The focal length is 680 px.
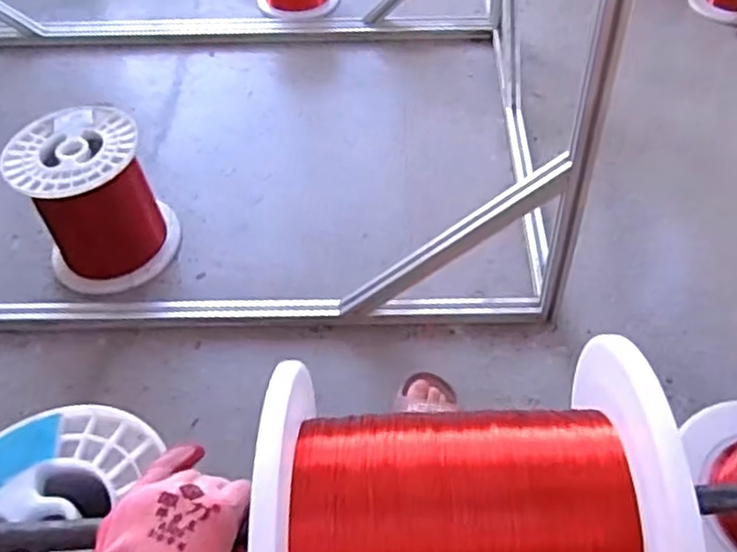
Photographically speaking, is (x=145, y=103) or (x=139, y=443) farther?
(x=145, y=103)

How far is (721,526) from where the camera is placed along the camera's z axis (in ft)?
2.119

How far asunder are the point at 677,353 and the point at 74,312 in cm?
95.5

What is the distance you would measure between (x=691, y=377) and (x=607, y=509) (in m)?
0.674

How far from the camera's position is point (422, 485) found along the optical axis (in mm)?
418

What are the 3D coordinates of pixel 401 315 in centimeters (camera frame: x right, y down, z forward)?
(5.3, 5.3, 106.2)

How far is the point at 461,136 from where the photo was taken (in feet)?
4.364

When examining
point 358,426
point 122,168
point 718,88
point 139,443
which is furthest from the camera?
point 718,88

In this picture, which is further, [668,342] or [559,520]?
[668,342]

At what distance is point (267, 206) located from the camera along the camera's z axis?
1.247 metres

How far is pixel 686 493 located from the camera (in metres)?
0.367

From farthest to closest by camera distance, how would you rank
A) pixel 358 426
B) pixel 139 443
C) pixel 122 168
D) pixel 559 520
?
pixel 122 168 > pixel 139 443 > pixel 358 426 > pixel 559 520

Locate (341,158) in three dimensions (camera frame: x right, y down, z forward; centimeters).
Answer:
(-5.1, -24.1, 132.4)

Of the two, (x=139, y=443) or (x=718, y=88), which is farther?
(x=718, y=88)

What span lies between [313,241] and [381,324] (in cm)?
22.8

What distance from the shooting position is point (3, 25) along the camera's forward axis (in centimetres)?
158.2

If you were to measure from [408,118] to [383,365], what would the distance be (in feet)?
1.919

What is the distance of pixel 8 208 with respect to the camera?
1.292m

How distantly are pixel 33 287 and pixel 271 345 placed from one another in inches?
17.10

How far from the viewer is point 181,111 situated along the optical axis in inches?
56.65

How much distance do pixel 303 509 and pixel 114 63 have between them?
1.410 m

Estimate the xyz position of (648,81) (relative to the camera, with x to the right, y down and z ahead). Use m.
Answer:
(0.675, -0.472, 1.533)

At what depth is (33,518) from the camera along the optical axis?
1.625 feet
